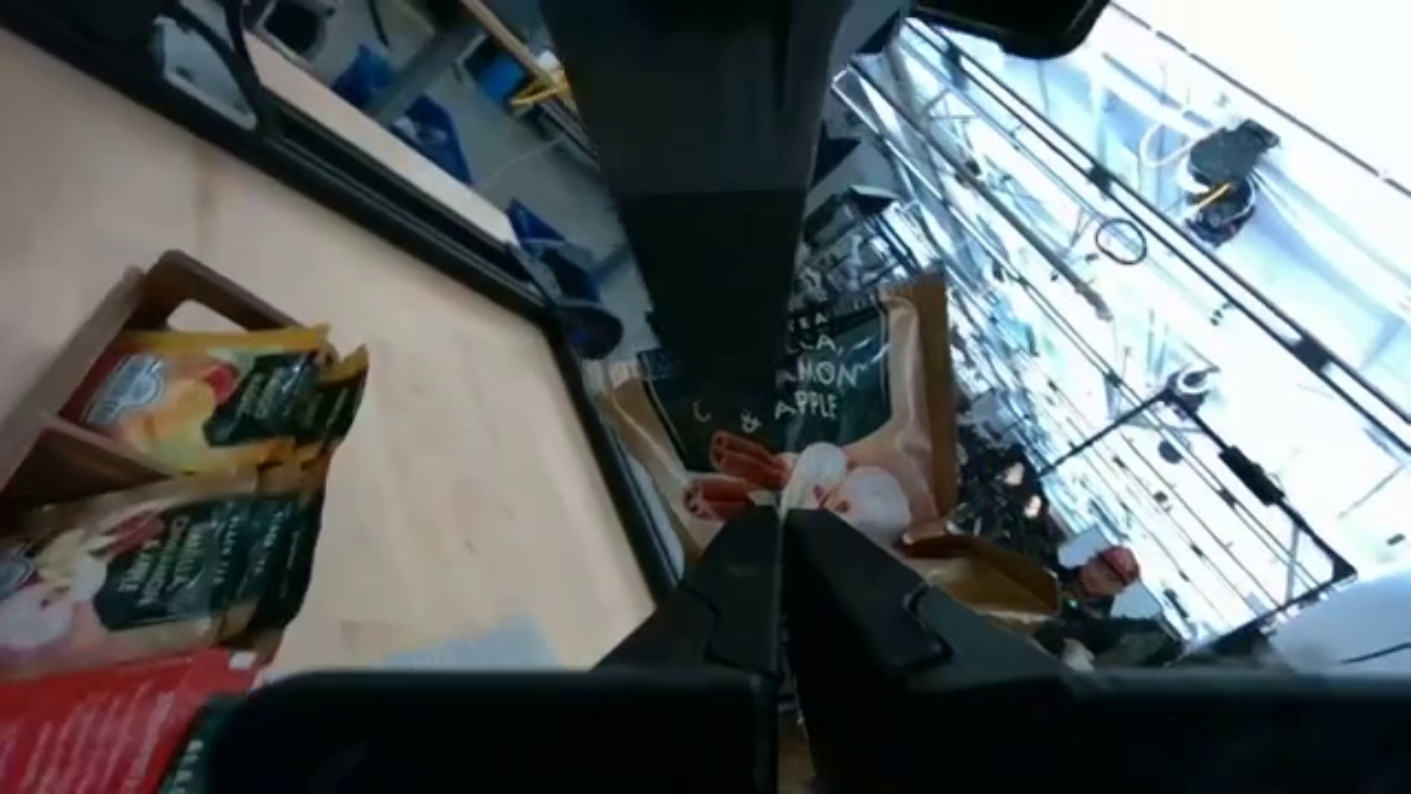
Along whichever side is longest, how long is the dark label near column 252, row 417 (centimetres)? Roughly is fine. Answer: 4 cm
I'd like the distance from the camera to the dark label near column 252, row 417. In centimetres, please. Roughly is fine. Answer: 24 cm
